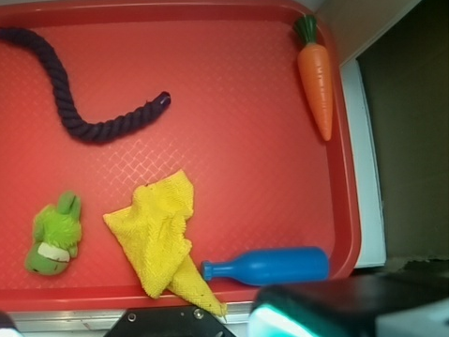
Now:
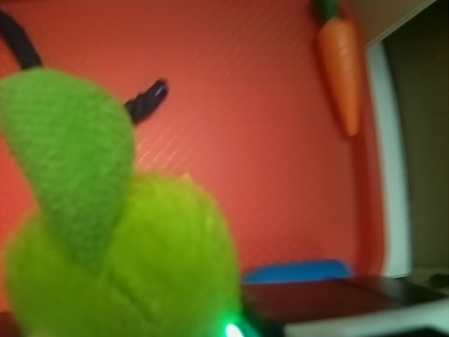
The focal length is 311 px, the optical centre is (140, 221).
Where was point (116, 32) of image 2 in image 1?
[129, 53]
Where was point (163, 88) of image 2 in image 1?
[166, 99]
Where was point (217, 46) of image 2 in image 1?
[212, 65]
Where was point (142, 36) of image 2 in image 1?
[151, 56]
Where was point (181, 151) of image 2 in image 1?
[181, 150]
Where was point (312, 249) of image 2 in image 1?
[294, 236]
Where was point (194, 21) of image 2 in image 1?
[194, 45]
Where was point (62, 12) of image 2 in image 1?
[85, 36]
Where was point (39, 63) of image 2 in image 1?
[65, 76]
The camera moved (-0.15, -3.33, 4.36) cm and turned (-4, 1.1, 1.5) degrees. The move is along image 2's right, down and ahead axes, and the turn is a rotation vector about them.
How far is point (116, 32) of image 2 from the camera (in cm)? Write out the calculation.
Match in image 1: (129, 53)
Lens distortion: too large to triangulate
Depth by eye: about 25.2 cm
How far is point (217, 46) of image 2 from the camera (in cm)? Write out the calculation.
Match in image 1: (212, 65)
Lens distortion: too large to triangulate
Depth by eye: about 25.5 cm
